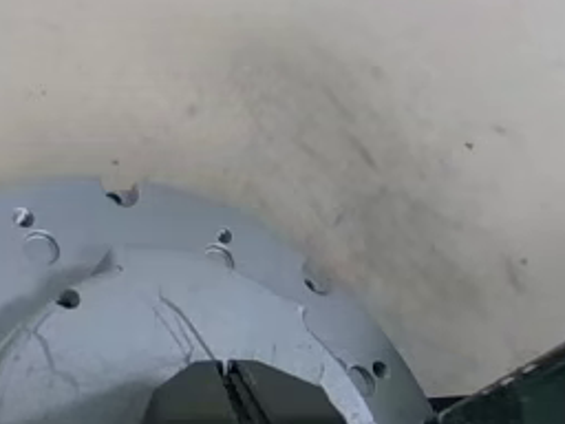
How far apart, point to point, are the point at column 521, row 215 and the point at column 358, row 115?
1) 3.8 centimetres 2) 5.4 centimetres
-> 2)
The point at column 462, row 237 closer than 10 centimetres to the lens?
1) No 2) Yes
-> 1)
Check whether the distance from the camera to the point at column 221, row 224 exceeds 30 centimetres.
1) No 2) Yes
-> 1)
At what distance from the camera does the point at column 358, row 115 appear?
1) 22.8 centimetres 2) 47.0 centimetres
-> 1)
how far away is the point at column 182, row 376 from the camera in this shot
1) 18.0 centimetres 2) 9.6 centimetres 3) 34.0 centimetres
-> 2)
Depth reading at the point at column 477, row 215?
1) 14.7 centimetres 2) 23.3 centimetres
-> 2)
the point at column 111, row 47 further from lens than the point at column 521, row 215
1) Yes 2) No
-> 2)
